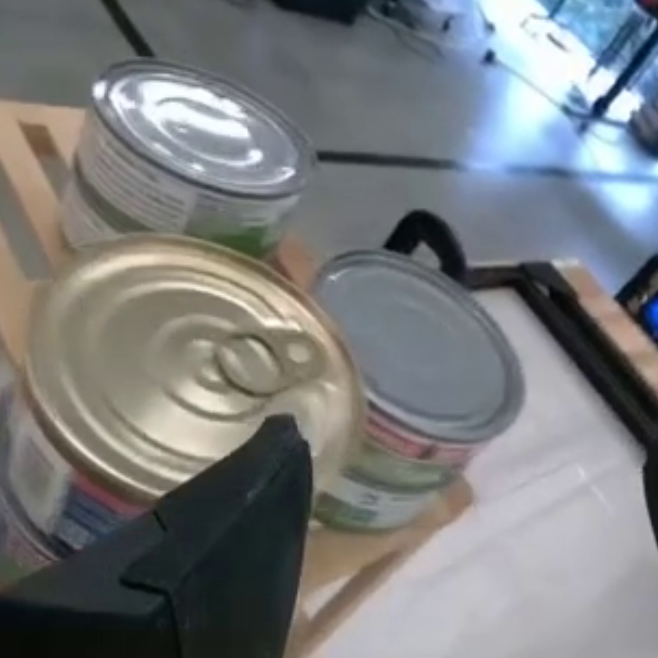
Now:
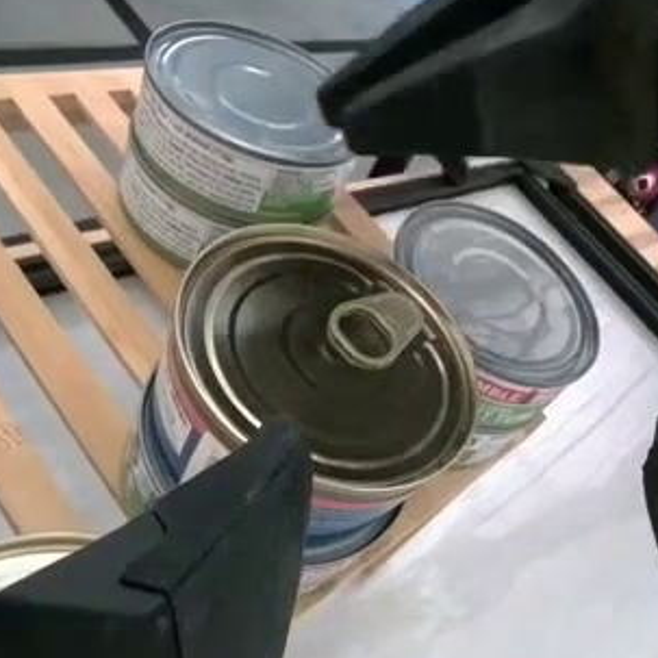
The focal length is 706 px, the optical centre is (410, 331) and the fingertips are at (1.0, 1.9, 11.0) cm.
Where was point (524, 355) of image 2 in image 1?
[436, 406]
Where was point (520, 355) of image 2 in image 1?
[431, 406]
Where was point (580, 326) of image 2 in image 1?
[505, 385]
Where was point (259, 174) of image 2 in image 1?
[182, 197]
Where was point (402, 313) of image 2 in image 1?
[295, 339]
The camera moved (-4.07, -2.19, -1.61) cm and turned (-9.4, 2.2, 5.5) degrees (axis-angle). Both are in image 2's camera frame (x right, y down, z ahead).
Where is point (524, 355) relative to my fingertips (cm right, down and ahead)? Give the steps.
Match in image 1: (436, 406)
Lens distortion: small
With the camera's turn undone = (436, 406) rotated by (9.4, -2.2, -5.5) degrees = (410, 288)
Disparity in x = 410 - 524 = -114 px
Pixels from centre = 410 - 410 = 0 px
Depth = (focal length × move right - pixels from centre × move ahead) / disparity = (706 × (-4.07) - 0 × (-1.61)) / (-114) = (-2873.42 - 0) / (-114) = -2873.42 / (-114) = 25.2 cm
Right of the camera = (x - centre x) × depth / focal length = (524 - 410) × 25.2 / 706 = 4.1 cm
Down from the camera = (y - centre y) × depth / focal length = (355 - 331) × 25.2 / 706 = 0.9 cm
From the fingertips = (right, down, depth) - fingertips = (4.1, 0.9, 25.2) - (1.0, 1.9, 11.0) = (3.1, -1.0, 14.2) cm
Between the fingers? no
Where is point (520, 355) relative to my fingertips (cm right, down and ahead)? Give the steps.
Match in image 1: (431, 406)
Lens distortion: small
With the camera's turn undone = (431, 406) rotated by (9.4, -2.2, -5.5) degrees = (405, 289)
Disparity in x = 405 - 520 = -115 px
Pixels from centre = 405 - 410 = -5 px
Depth = (focal length × move right - pixels from centre × move ahead) / disparity = (706 × (-4.07) - (-5) × (-1.61)) / (-115) = (-2873.42 - 8.05) / (-115) = -2881.47 / (-115) = 25.1 cm
Right of the camera = (x - centre x) × depth / focal length = (520 - 410) × 25.1 / 706 = 3.9 cm
Down from the camera = (y - centre y) × depth / focal length = (355 - 331) × 25.1 / 706 = 0.9 cm
From the fingertips = (right, down, depth) - fingertips = (3.9, 0.9, 25.1) - (1.0, 1.9, 11.0) = (2.9, -1.0, 14.1) cm
Between the fingers? no
